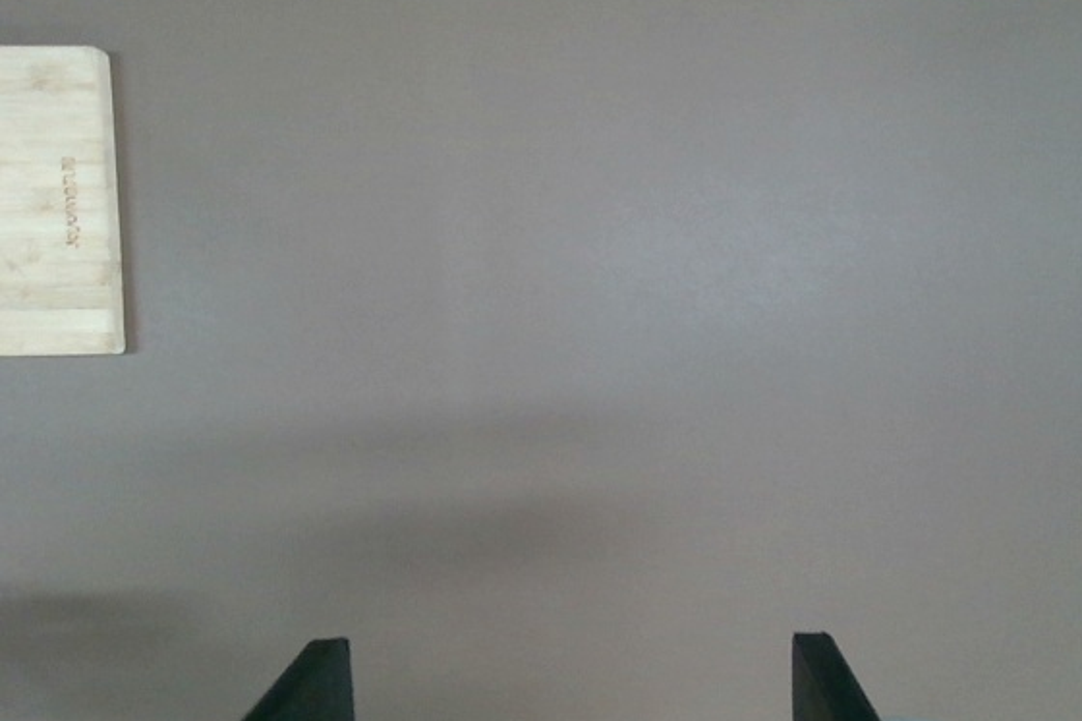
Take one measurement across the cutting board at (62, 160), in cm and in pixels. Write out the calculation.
True size ≈ 24.1 cm
Edge pixels: (62, 47), (62, 354)
Size in pixels = 354 - 47 = 307 px
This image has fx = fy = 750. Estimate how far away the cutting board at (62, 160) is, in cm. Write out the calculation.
Depth = focal length · true size / size in pixels = 750 · 24.1 / 307 = 58.9 cm
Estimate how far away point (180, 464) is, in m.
0.613
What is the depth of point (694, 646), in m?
0.626
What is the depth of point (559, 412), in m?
0.613
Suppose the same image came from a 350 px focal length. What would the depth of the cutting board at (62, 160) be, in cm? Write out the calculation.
Depth = focal length · true size / size in pixels = 350 · 24.1 / 307 = 27.5 cm
